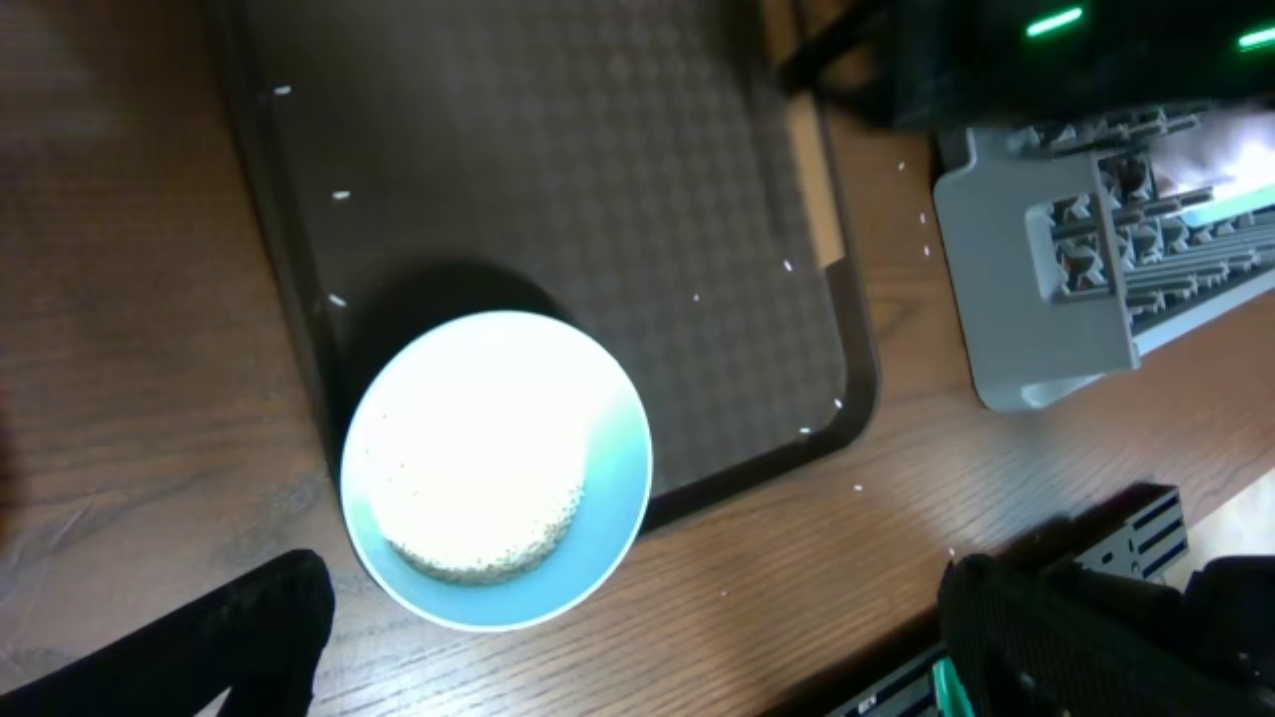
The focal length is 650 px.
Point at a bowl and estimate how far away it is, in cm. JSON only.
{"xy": [503, 365], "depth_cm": 26.9}
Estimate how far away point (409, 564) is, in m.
0.249
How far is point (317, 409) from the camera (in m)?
0.255
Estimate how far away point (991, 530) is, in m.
0.461
